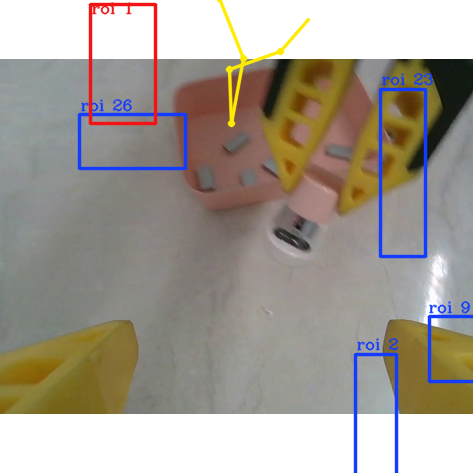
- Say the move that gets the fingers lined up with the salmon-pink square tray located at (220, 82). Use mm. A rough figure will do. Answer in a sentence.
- Shift 38 millimeters left and 46 millimeters up.
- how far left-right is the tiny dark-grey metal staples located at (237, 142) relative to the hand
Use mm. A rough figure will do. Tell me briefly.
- Around 20 millimeters left.
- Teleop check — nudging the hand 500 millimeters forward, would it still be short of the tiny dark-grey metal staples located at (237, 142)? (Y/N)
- N
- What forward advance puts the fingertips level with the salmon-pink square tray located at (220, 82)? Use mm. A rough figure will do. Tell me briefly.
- Still 285 millimeters.
